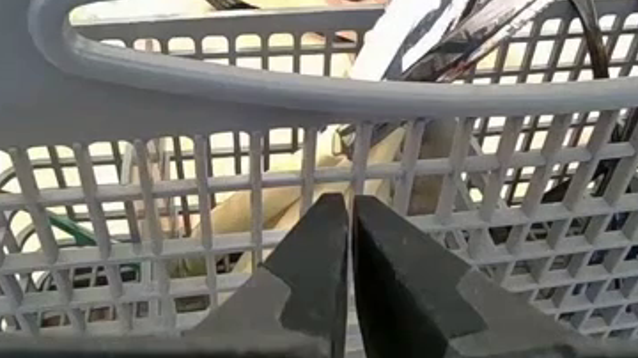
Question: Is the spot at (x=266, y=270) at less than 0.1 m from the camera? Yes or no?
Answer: yes

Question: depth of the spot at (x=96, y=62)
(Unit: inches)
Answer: Roughly 3.5 in.

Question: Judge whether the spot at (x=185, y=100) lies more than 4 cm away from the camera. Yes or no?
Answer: yes

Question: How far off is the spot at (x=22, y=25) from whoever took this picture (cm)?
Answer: Depth: 8.6 cm.

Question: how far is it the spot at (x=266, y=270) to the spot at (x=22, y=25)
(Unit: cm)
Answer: I get 5.4 cm.

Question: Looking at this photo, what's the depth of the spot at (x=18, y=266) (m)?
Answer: Roughly 0.127 m.

